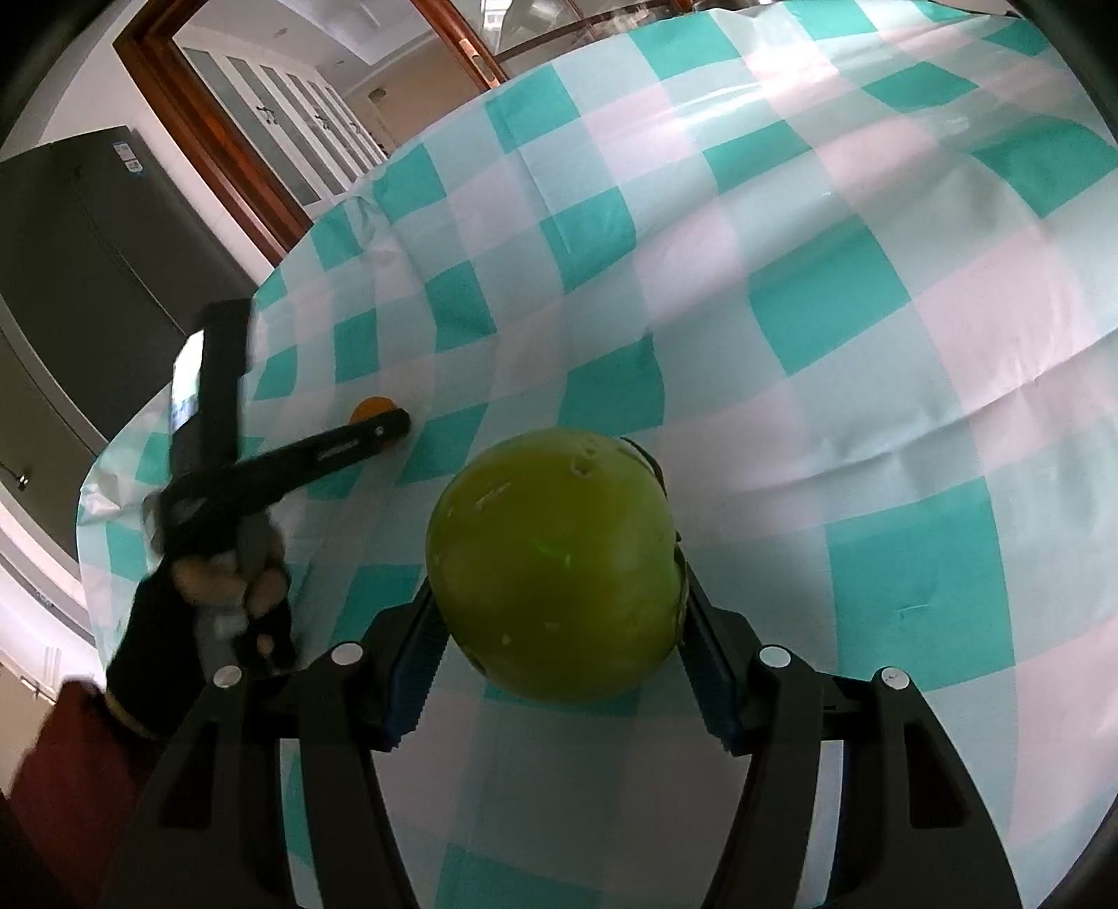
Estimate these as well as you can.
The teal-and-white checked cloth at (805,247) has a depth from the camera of 13 centimetres.
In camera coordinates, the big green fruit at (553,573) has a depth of 7 centimetres.
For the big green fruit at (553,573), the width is 5 centimetres.
